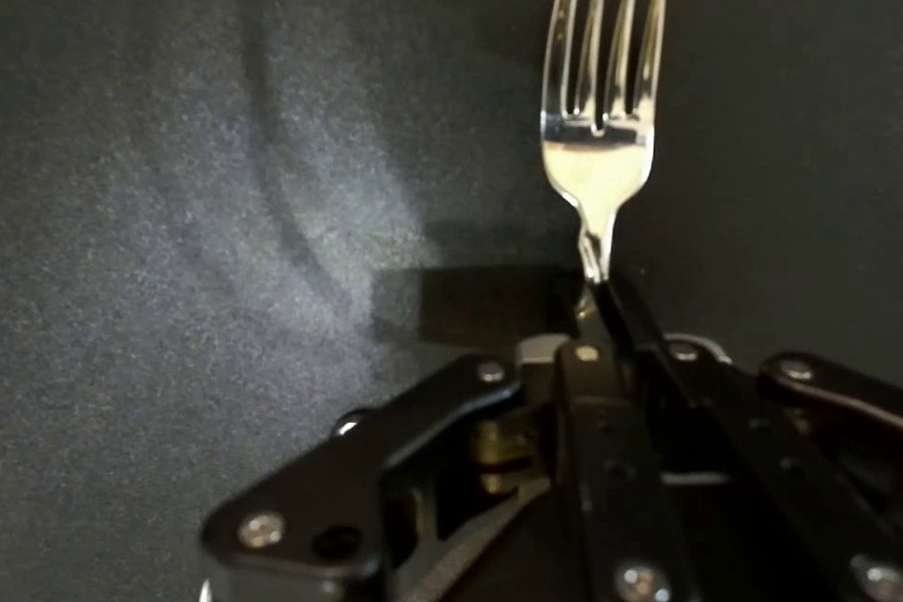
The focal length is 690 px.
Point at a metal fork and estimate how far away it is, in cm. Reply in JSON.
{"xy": [599, 133], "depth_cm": 16.4}
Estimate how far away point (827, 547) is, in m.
0.074
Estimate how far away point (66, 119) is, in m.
0.166
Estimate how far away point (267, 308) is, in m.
0.174
